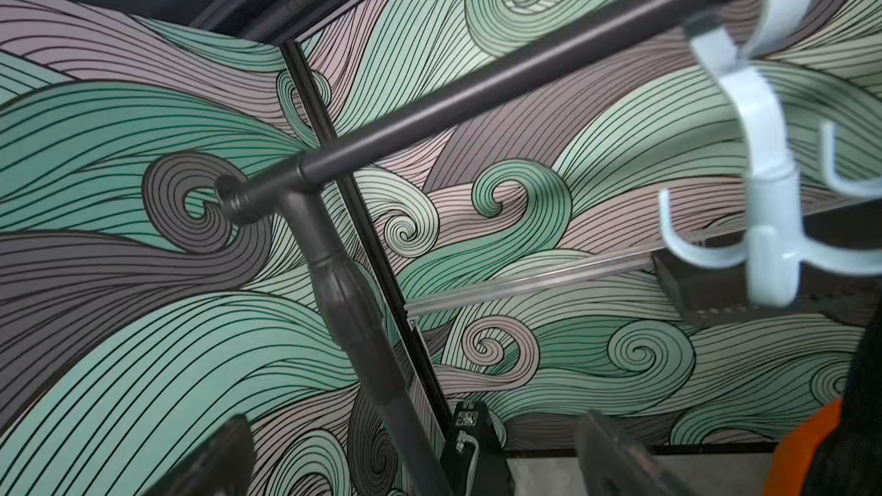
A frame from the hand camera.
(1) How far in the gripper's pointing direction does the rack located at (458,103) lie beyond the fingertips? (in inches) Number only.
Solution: 3.8
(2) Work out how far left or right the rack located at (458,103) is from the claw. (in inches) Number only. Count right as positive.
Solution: 0.8
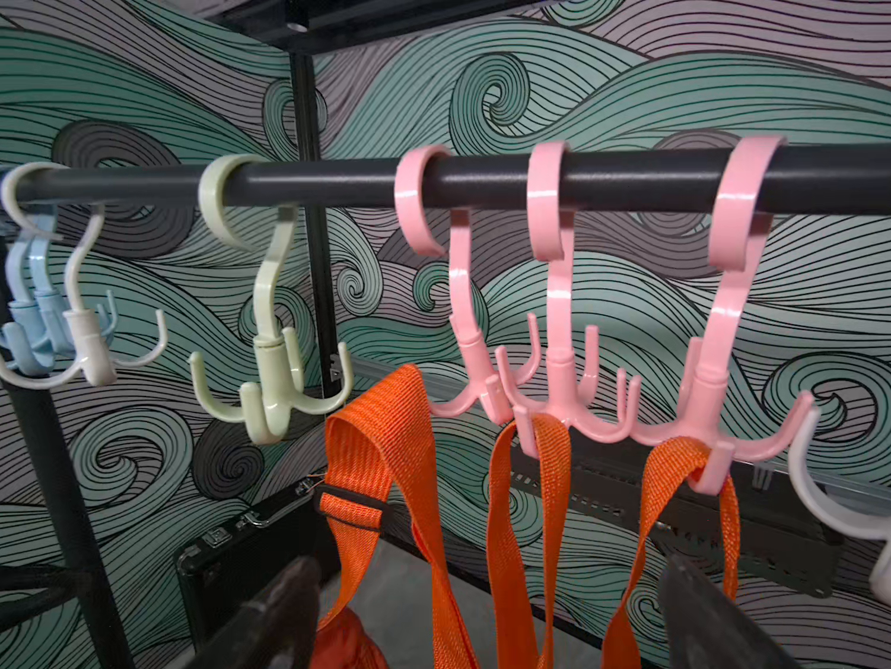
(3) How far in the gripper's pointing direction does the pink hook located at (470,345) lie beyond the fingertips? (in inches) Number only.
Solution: 4.0
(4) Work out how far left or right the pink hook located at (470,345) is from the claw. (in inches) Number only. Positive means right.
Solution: -0.2
